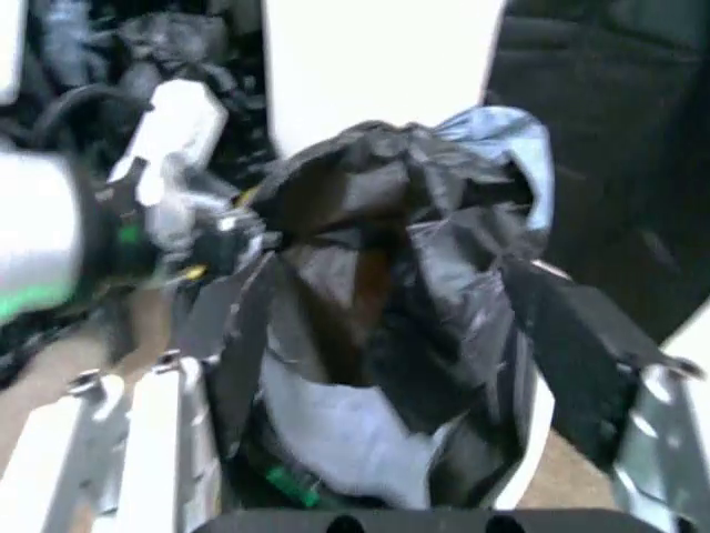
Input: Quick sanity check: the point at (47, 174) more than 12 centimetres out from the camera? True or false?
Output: true
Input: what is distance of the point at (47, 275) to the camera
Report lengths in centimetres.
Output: Approximately 17.2 centimetres.
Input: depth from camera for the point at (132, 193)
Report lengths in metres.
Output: It's about 0.203 metres away.
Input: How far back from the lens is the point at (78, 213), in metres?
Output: 0.178 metres.
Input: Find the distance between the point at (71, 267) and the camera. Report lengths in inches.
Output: It's 7.0 inches away.
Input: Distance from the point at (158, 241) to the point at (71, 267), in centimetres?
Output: I get 4.6 centimetres.
